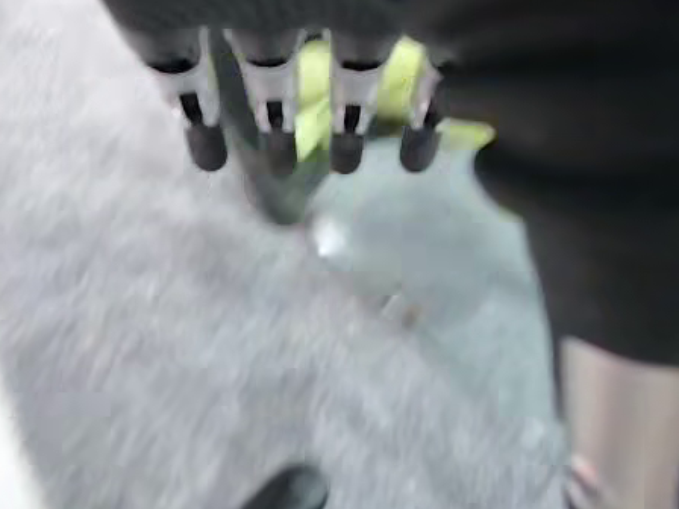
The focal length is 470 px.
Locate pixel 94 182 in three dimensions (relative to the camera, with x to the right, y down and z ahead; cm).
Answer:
(-35.7, -10.5, 67.9)

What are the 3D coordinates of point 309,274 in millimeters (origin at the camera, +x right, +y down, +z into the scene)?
(-42, 29, 670)

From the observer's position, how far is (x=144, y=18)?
0.092 m

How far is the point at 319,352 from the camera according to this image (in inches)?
24.85

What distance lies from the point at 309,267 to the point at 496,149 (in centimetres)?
62.0

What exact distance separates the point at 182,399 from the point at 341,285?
0.858 feet

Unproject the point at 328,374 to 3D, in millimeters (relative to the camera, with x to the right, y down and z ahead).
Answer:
(-15, 161, 622)

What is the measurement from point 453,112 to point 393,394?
0.596 m

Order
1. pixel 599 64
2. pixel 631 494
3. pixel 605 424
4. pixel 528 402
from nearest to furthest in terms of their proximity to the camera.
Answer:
pixel 599 64 → pixel 605 424 → pixel 631 494 → pixel 528 402

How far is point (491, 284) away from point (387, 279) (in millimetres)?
154

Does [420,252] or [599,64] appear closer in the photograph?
[599,64]

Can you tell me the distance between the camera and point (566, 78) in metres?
0.047

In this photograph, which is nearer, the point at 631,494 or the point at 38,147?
the point at 631,494

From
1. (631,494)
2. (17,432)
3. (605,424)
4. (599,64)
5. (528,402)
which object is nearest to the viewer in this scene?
(599,64)

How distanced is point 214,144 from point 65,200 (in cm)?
63.1

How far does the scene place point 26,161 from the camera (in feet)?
2.228

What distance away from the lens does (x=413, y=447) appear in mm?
602

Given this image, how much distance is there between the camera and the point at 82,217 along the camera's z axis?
65.9cm

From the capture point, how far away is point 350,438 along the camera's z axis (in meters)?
0.596

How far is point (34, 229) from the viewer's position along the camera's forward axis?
0.645 m

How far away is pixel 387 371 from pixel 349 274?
0.476 ft

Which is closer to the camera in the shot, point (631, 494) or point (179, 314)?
point (631, 494)

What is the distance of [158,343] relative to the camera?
614mm
